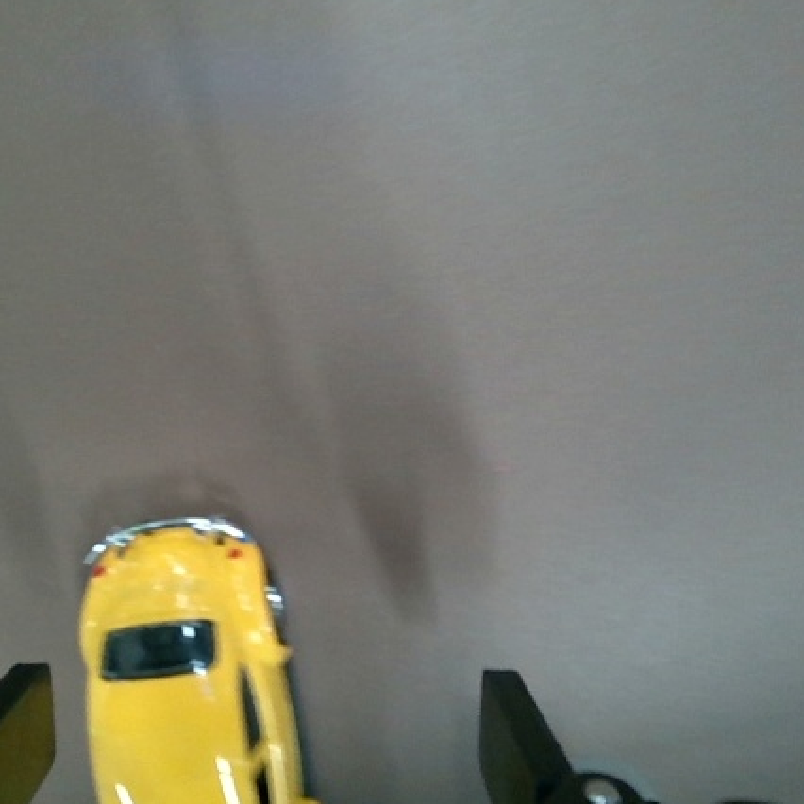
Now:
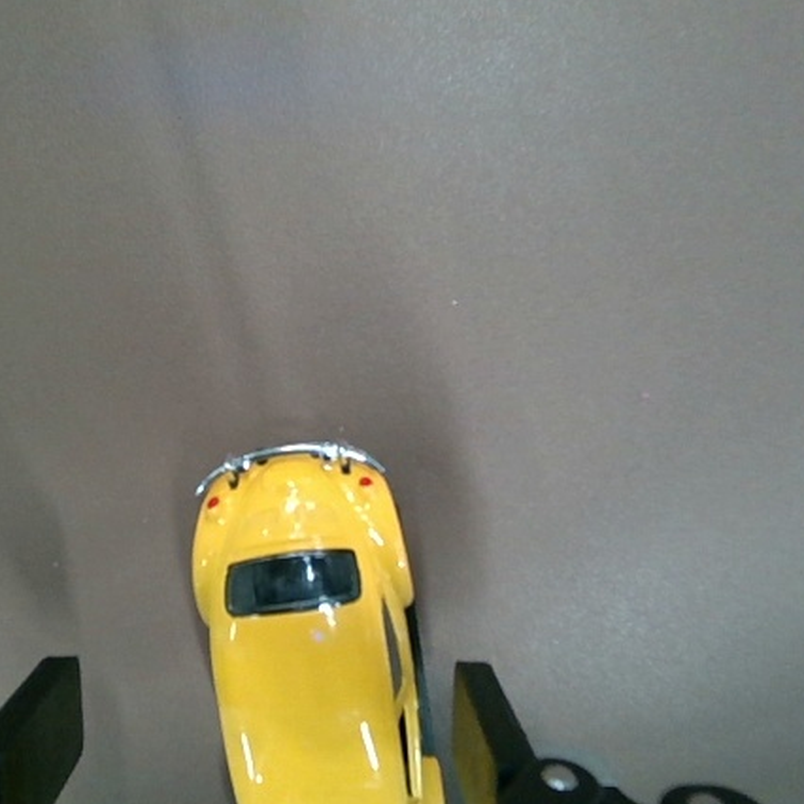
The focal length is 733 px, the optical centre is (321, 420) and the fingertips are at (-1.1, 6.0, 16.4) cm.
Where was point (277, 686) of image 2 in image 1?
[143, 743]
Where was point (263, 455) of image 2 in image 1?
[150, 528]
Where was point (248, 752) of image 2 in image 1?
[123, 799]
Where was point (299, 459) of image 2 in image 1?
[179, 532]
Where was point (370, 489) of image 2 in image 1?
[239, 561]
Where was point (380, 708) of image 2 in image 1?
[234, 763]
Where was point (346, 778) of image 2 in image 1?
out of view
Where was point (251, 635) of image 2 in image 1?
[121, 697]
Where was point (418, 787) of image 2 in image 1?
out of view
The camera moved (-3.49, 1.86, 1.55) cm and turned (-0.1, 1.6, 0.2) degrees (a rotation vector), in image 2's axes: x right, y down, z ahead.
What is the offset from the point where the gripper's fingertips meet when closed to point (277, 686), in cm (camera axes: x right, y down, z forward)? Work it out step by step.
In image 1: (143, 743)
Lens distortion: small
Without the rotation = (143, 743) rotated by (0.1, -1.6, -0.2) degrees = (122, 744)
Shift in x = 122 − 277 = -155 px
Pixels from centre = 122 − 321 = -199 px
Depth = (focal length × move right − pixels from centre × move ahead) / shift = (733 × (-3.49) − (-199) × 1.55) / (-155) = (-2558.17 − (-308.45)) / (-155) = -2249.72 / (-155) = 14.5 cm
Right of the camera = (x − centre x) × depth / focal length = (277 − 321) × 14.5 / 733 = -0.9 cm
Down from the camera = (y − centre y) × depth / focal length = (686 − 420) × 14.5 / 733 = 5.3 cm
From the fingertips = (right, down, depth) − fingertips = (-0.9, 5.3, 14.5) − (-1.1, 6.0, 16.4) = (0.2, -0.7, -1.9) cm
Would closing now pinch that exact spot? yes
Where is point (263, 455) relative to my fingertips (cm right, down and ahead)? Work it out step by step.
In image 1: (150, 528)
Lens distortion: small
Without the rotation = (150, 528) rotated by (0.1, -1.6, -0.2) degrees = (129, 528)
Shift in x = 129 − 263 = -134 px
Pixels from centre = 129 − 321 = -192 px
Depth = (focal length × move right − pixels from centre × move ahead) / shift = (733 × (-3.49) − (-192) × 1.55) / (-134) = (-2558.17 − (-297.6)) / (-134) = -2260.57 / (-134) = 16.9 cm
Right of the camera = (x − centre x) × depth / focal length = (263 − 321) × 16.9 / 733 = -1.3 cm
Down from the camera = (y − centre y) × depth / focal length = (455 − 420) × 16.9 / 733 = 0.8 cm
From the fingertips = (right, down, depth) − fingertips = (-1.3, 0.8, 16.9) − (-1.1, 6.0, 16.4) = (-0.2, -5.2, 0.5) cm
Would closing now pinch that exact spot? no
